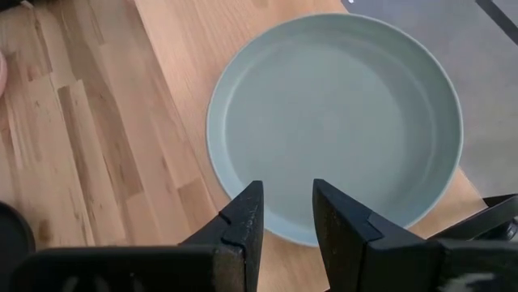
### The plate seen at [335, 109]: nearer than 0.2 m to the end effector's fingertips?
Yes.

